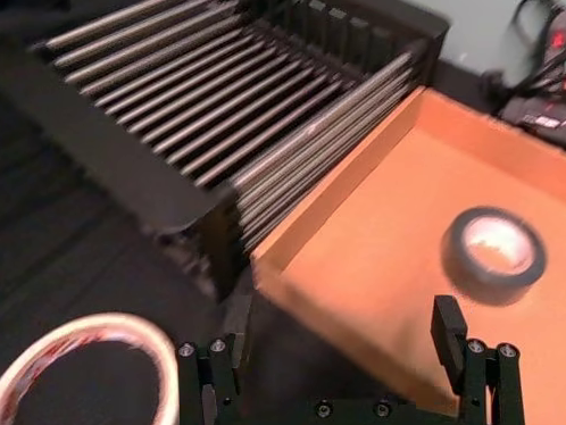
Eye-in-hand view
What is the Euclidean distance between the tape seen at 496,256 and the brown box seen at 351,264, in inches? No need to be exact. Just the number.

4

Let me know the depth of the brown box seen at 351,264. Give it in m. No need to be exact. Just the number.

0.29

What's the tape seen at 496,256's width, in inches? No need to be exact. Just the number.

2

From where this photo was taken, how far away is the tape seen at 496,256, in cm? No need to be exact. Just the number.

30

